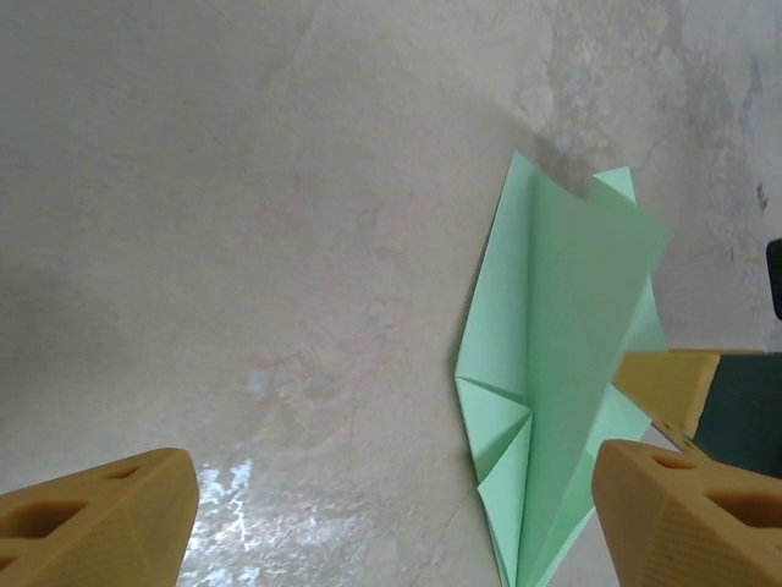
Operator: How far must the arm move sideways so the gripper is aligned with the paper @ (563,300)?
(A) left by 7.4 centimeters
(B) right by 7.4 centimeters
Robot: B
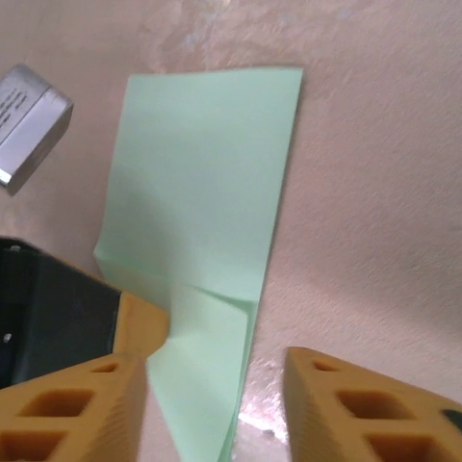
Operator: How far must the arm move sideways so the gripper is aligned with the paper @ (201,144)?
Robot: Left by 0.8 centimeters.
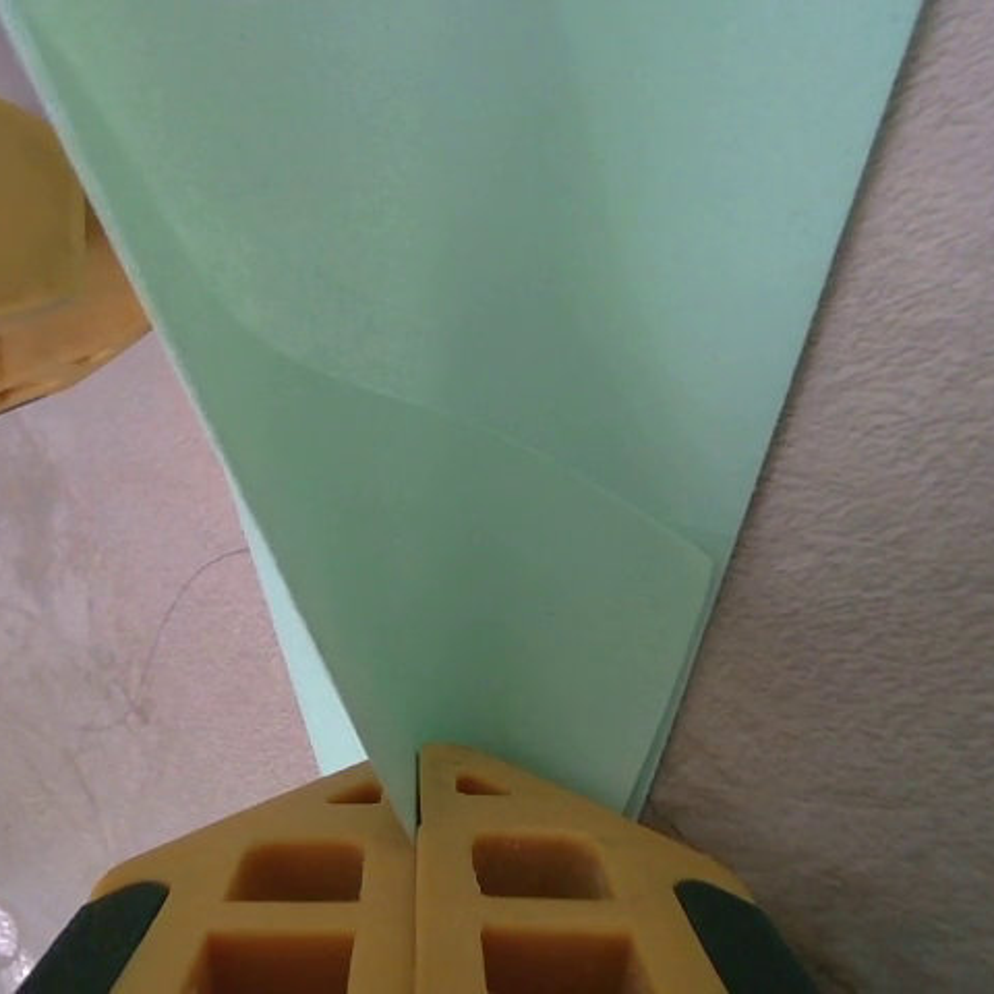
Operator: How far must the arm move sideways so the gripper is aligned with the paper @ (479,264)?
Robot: Right by 0.5 centimeters.
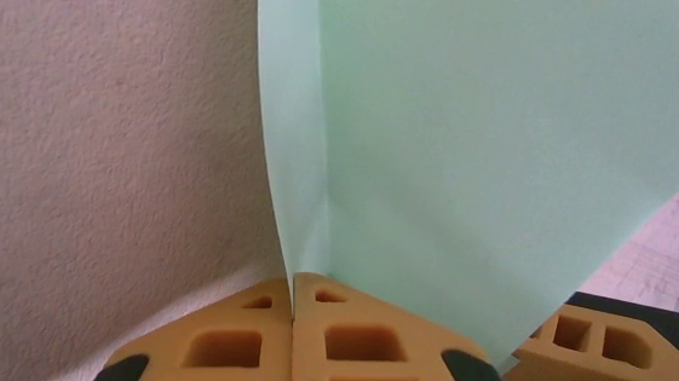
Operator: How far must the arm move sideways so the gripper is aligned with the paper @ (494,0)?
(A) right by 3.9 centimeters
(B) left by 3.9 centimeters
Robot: A
